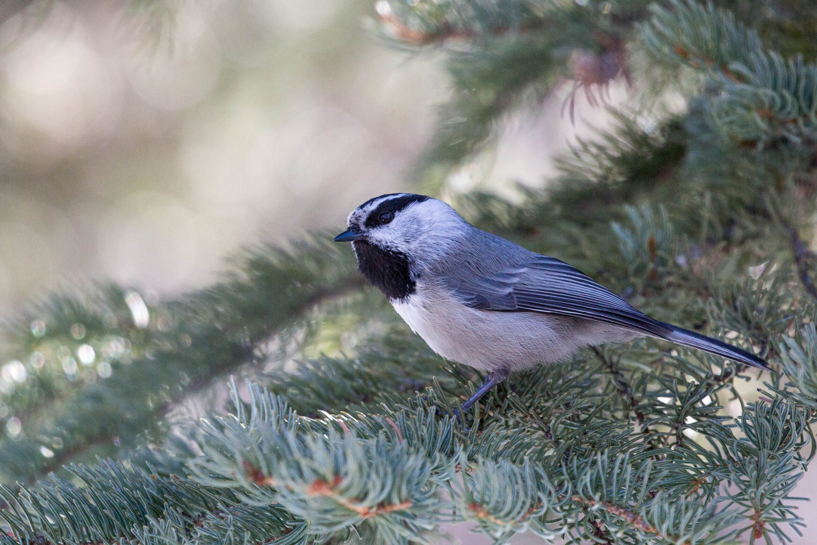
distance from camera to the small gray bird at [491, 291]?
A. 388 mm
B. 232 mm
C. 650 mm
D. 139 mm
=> B. 232 mm
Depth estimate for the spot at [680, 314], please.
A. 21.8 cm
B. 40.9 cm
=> A. 21.8 cm
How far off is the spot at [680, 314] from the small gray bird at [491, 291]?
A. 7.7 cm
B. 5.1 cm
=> B. 5.1 cm
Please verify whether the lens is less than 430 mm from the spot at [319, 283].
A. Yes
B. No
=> A. Yes
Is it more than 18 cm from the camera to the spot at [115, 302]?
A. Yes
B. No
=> A. Yes
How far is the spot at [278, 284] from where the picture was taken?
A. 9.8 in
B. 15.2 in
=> A. 9.8 in
